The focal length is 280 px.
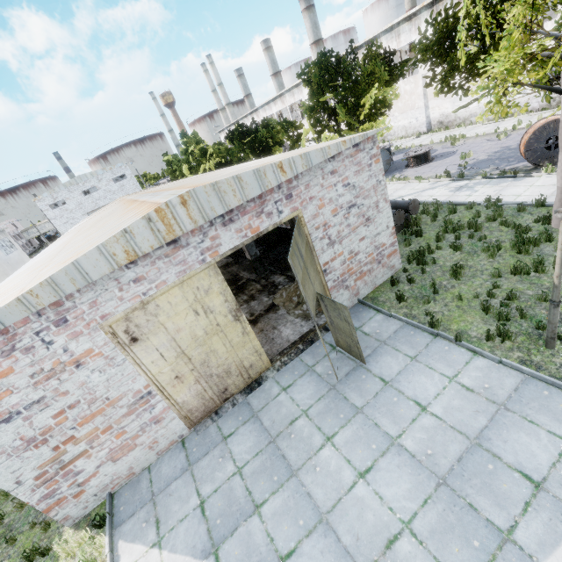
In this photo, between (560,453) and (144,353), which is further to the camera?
(144,353)

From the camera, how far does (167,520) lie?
6.21 m

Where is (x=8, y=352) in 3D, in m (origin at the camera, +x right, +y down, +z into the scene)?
(-5.31, 1.39, 5.48)

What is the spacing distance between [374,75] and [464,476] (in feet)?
52.2

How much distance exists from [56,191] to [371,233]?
6837cm

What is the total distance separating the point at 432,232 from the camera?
1229 cm

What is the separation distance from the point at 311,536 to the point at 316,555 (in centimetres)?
27

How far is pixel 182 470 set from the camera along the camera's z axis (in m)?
7.11

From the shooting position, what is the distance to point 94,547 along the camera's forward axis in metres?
6.03

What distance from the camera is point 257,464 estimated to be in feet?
21.4

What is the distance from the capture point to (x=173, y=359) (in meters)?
7.19

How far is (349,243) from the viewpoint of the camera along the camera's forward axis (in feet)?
30.4

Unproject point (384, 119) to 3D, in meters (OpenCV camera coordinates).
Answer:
(5.08, -7.93, 13.83)

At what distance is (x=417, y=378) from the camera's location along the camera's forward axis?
6855 mm

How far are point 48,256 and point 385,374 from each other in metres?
11.9

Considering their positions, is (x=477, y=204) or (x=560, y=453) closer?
(x=560, y=453)

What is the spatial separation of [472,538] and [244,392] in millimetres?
5817

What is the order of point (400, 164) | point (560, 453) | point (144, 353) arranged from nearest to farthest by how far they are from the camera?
point (560, 453) < point (144, 353) < point (400, 164)

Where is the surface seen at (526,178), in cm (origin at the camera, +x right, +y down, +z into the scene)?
(1155, -481, 1322)

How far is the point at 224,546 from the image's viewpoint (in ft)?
17.8

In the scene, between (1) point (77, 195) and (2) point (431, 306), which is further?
(1) point (77, 195)

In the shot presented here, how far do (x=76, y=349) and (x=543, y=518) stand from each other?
8.80 meters

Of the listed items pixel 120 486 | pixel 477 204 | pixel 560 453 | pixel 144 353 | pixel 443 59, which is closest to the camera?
pixel 560 453
